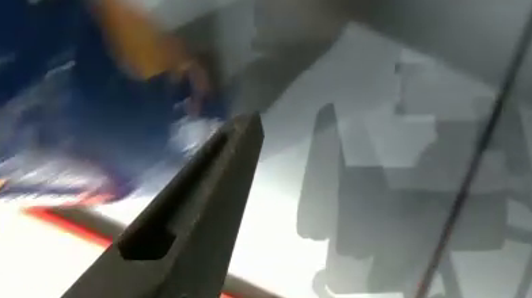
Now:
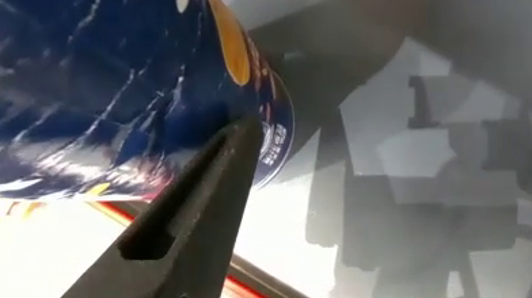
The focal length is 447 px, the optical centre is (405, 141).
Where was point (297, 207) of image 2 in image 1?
hidden
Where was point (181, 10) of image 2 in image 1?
moved
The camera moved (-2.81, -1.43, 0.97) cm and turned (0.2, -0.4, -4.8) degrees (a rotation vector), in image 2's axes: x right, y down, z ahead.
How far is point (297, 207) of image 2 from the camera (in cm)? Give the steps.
Match in image 1: hidden, so can't triangulate
Estimated depth ≈ 20.0 cm
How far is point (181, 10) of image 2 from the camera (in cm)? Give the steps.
Match in image 1: it moved, so can't triangulate
Estimated depth ≈ 8.2 cm
